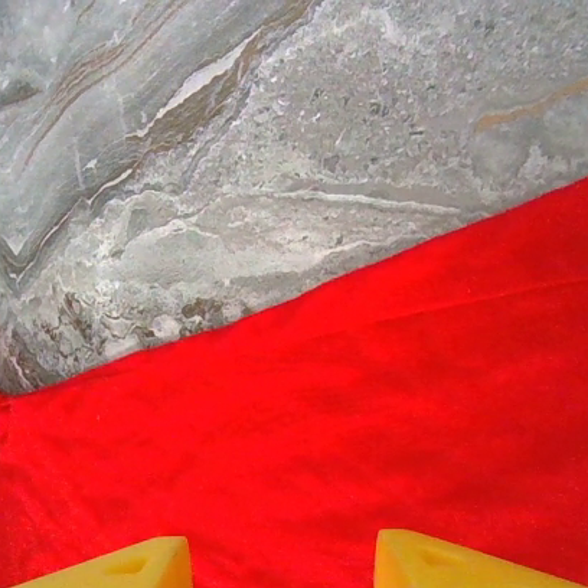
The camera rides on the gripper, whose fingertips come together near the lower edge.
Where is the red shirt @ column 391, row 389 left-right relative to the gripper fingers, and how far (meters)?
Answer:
right by 0.032m
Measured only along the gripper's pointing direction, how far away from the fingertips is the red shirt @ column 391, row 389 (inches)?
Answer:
roughly 2.8in
